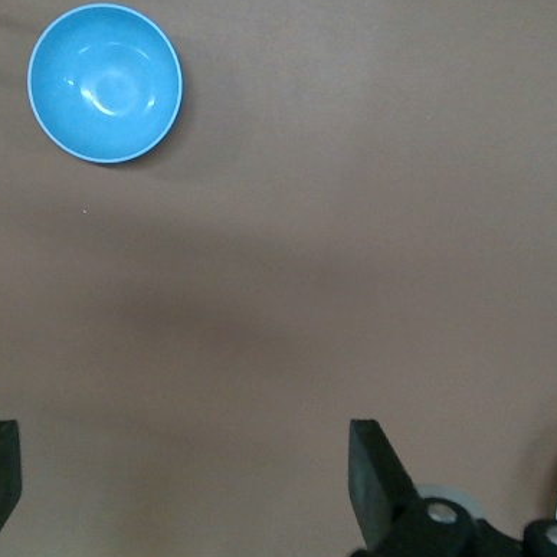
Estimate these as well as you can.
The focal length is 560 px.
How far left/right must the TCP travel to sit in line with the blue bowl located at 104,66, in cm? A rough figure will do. 10 cm to the left, more or less.
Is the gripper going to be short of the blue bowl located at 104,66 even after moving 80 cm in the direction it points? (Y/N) N.
